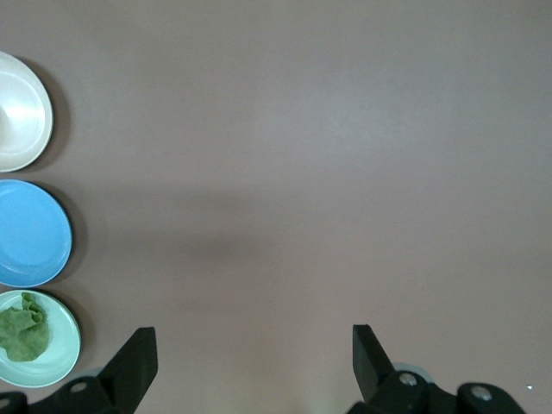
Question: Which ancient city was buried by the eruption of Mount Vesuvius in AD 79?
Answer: Pompeii

Question: Check: the lettuce at (21,333) nearer than 30 cm to camera? Yes or no?
Answer: no

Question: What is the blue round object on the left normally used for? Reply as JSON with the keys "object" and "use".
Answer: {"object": "blue plate", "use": "holding or serving food"}

Question: Let me know the depth of the spot at pixel (403,143).
Answer: 57.9 cm

Question: Estimate the camera's range to the spot at pixel (123,158).
Answer: 59.3 cm

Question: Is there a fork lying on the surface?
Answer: No, there is no fork in view.

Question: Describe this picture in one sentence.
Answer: Three round dishes, one white, one blue and one pale green holding a leafy green item, sit along the left side of a plain greyish surface, with two black gripper fingers at the bottom.

Question: The lettuce at (21,333) from the spot at pixel (172,166), distance?
Answer: 43.0 cm

